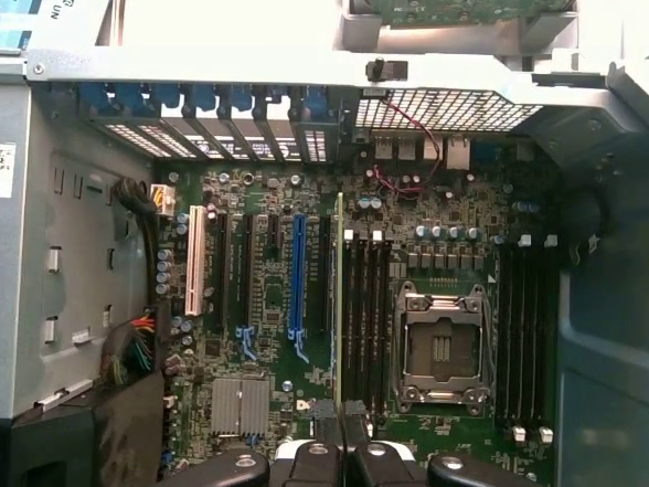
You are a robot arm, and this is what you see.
Operator: How much farther into the scene does point (598, 329) lie than point (39, 369) in mm? Return JSON.
Robot: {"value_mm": 77}
